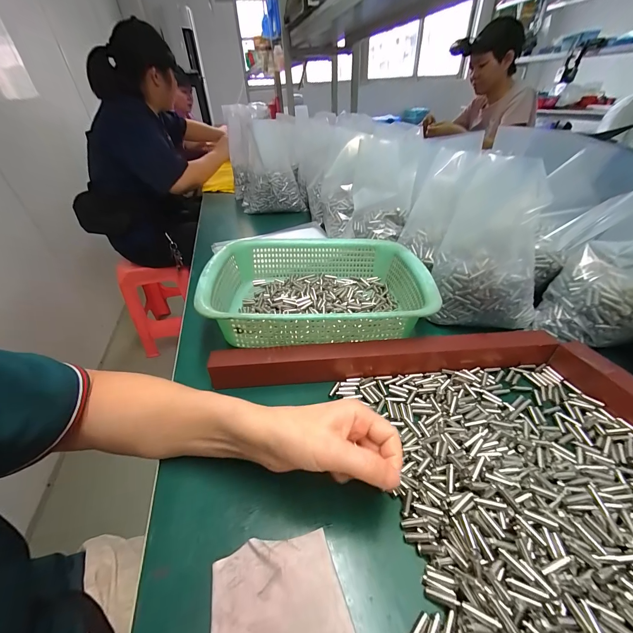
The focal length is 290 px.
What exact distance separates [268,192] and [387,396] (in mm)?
665

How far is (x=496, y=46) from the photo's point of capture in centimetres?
104.5

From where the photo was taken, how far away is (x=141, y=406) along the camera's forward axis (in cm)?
25.7

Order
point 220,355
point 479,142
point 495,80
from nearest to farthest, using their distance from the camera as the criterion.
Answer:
point 220,355 < point 479,142 < point 495,80

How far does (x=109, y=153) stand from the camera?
944 millimetres

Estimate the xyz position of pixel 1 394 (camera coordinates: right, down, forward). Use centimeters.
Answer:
(-21.4, 5.3, 19.6)

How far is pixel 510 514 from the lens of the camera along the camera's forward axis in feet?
0.69

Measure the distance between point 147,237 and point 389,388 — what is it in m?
1.20

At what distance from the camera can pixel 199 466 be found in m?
0.26

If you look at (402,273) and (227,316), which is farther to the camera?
(402,273)

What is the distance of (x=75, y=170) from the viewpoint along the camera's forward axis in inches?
43.25

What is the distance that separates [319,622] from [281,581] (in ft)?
0.10

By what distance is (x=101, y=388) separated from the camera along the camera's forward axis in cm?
27.7

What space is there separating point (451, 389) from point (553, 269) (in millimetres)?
248

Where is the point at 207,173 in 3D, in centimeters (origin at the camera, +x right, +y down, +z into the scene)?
(-42.2, -55.5, 111.8)

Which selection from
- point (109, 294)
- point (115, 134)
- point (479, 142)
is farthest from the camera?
point (109, 294)

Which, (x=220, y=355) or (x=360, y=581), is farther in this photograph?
(x=220, y=355)

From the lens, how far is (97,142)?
0.93 meters

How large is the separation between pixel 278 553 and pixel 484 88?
5.365ft

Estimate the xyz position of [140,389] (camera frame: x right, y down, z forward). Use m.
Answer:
(-0.165, 0.069, 0.271)

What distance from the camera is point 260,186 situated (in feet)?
2.57

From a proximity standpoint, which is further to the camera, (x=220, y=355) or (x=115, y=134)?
(x=115, y=134)

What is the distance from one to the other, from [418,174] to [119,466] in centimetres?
126.2
